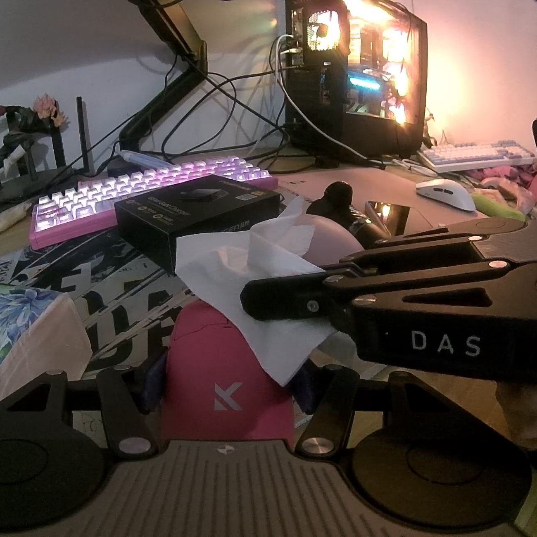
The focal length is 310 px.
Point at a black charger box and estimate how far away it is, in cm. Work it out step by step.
Location: (211, 204)
Opposite edges: (129, 243), (276, 192)
Size in the image = sqrt((276 - 129)**2 + (243 - 192)**2) = 156 px
Real size ~ 14.9 cm
Depth = focal length * real size / size in the image = 310 * 14.9 / 156 = 29.6 cm
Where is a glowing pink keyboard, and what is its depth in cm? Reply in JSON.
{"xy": [74, 213], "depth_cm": 30.8}
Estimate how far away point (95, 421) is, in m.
0.137
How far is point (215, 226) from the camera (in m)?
0.252
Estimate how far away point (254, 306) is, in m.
0.128
